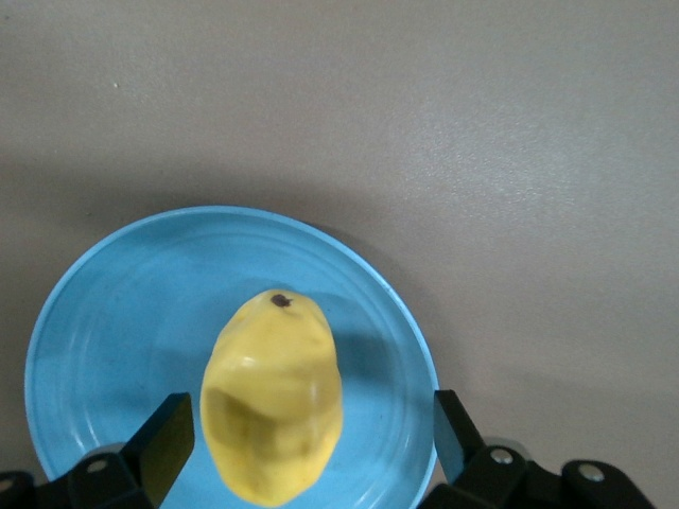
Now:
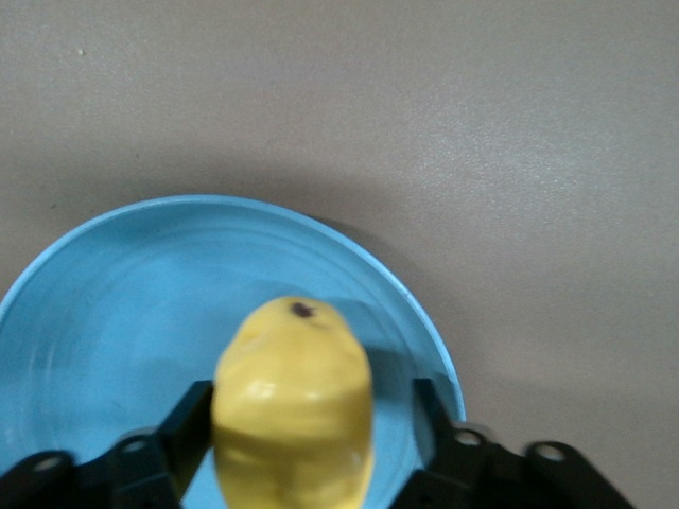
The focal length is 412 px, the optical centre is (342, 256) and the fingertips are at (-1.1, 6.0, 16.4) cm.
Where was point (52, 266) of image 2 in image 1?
[89, 267]
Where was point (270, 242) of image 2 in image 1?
[273, 245]
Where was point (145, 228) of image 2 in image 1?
[167, 234]
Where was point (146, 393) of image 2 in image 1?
[167, 377]
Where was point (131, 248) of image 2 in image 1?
[154, 251]
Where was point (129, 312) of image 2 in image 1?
[153, 305]
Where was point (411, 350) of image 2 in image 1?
[394, 338]
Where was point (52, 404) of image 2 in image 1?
[86, 386]
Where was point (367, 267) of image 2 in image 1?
[356, 266]
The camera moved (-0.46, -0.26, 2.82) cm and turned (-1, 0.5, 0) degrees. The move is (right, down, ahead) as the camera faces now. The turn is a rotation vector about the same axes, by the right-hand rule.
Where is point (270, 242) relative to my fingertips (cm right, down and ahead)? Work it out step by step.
Match in image 1: (273, 245)
Lens distortion: small
Without the rotation = (273, 245) rotated by (1, -0.5, 0) degrees = (269, 238)
Parallax in y = 238 - 242 = -4 px, too small to triangulate
Depth by eye: about 16.0 cm
Right of the camera = (x - centre x) * depth / focal length = (270 - 342) * 16.0 / 412 = -2.8 cm
Down from the camera = (y - centre y) * depth / focal length = (242 - 256) * 16.0 / 412 = -0.5 cm
From the fingertips = (right, down, depth) - fingertips = (-2.8, -0.5, 16.0) - (-1.1, 6.0, 16.4) = (-1.7, -6.5, -0.4) cm
Between the fingers? no
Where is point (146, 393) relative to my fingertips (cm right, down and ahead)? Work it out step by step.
Match in image 1: (167, 377)
Lens distortion: small
Without the rotation = (167, 377) rotated by (1, -0.5, 0) degrees = (164, 370)
Parallax in y = 370 - 393 = -23 px
Pixels from centre = 370 - 256 = 114 px
Depth = (focal length * move down - pixels from centre * move ahead) / parallax = (412 * (-0.26) - 114 * 2.82) / (-23) = (-107.12 - 321.48) / (-23) = -428.6 / (-23) = 18.6 cm
Right of the camera = (x - centre x) * depth / focal length = (146 - 342) * 18.6 / 412 = -8.8 cm
Down from the camera = (y - centre y) * depth / focal length = (393 - 256) * 18.6 / 412 = 6.2 cm
From the fingertips = (right, down, depth) - fingertips = (-8.8, 6.2, 18.6) - (-1.1, 6.0, 16.4) = (-7.7, 0.2, 2.2) cm
Between the fingers? no
